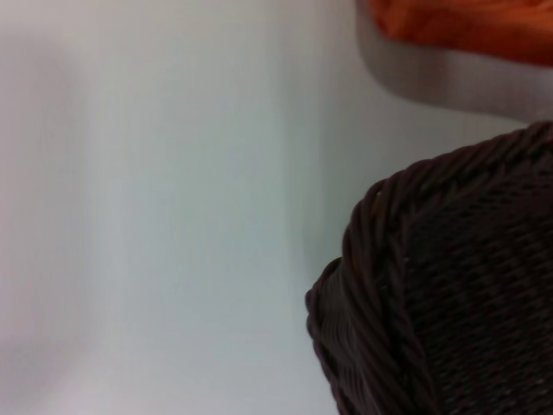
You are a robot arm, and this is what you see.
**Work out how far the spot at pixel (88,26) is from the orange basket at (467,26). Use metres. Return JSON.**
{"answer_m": 0.187}

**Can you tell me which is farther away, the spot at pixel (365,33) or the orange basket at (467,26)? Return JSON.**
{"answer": "spot at pixel (365,33)"}

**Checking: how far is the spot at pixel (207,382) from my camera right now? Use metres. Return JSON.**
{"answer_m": 0.254}

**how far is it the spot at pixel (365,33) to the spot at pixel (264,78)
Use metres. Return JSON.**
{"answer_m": 0.065}

